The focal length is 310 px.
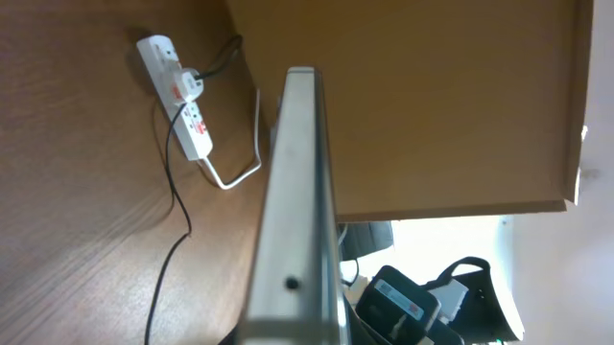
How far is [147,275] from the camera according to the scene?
1.383ft

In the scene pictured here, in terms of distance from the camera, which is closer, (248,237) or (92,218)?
(92,218)

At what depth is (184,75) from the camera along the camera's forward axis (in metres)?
0.482

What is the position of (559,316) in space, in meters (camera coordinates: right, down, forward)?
(2.431, 1.385, 2.971)

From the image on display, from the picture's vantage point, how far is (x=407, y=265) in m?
3.267

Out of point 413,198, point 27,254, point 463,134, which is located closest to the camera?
point 27,254

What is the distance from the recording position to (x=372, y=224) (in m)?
2.801

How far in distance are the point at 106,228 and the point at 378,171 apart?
0.706m

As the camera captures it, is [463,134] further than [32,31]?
Yes

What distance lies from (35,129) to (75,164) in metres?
0.051

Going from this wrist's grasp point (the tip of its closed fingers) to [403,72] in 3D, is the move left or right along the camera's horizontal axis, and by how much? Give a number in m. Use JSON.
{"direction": "right", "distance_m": 0.240}

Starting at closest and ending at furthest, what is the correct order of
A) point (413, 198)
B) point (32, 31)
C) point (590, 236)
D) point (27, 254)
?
point (27, 254) < point (32, 31) < point (413, 198) < point (590, 236)

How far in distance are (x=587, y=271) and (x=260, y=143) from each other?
3331 mm

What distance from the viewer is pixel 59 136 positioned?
1.110 ft

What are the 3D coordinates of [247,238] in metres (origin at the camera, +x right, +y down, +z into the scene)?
(-0.136, 0.149, 0.713)

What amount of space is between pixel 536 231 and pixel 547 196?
7.937ft

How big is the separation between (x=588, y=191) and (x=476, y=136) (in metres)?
2.471

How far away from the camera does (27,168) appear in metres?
0.304

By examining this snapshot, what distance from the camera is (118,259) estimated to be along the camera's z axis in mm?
384

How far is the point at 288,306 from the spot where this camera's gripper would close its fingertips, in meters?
0.031

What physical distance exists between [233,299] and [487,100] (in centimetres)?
73.7

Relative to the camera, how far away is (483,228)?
2.936 metres

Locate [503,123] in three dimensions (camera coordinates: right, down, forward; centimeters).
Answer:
(48.4, -12.4, 76.5)

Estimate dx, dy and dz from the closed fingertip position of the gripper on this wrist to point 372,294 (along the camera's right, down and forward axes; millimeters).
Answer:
(43, 44, 103)

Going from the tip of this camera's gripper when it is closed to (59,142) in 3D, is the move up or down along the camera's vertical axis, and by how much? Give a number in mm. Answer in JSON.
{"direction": "up", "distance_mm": 67}

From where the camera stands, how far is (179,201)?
508 mm

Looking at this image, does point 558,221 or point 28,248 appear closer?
point 28,248
